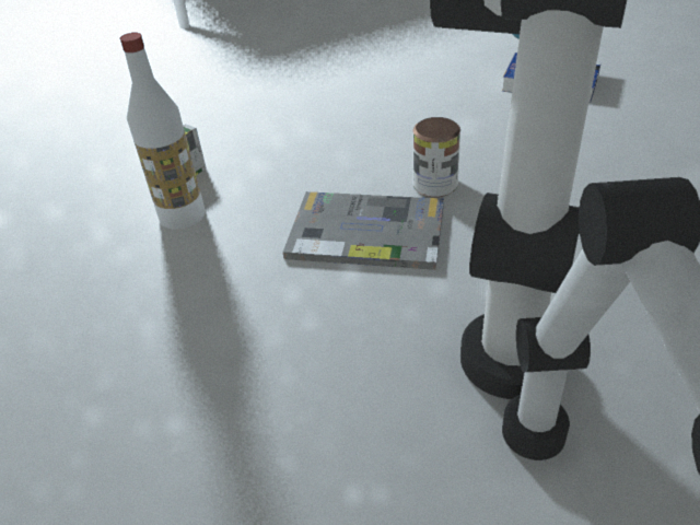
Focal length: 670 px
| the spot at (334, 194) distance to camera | 109 centimeters |
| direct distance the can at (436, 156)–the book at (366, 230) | 16 centimeters |
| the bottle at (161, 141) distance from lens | 96 centimeters |
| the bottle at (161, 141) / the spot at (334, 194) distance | 28 centimeters |
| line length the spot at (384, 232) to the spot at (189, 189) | 31 centimeters |
